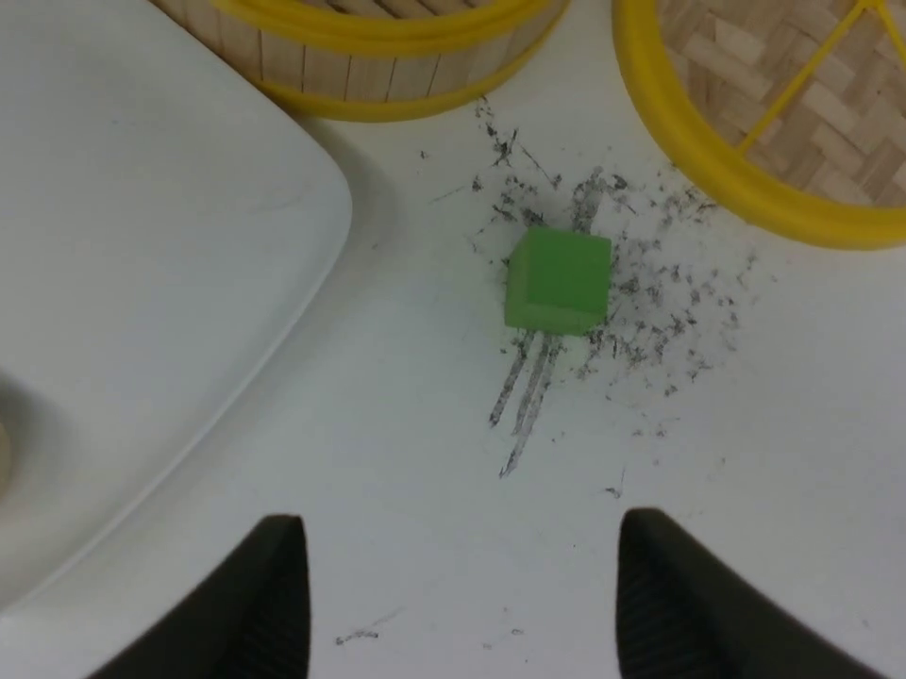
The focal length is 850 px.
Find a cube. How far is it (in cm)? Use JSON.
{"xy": [561, 260], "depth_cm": 34.9}
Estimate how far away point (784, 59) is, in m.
0.40
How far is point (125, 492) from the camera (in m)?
0.33
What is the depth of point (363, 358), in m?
0.36
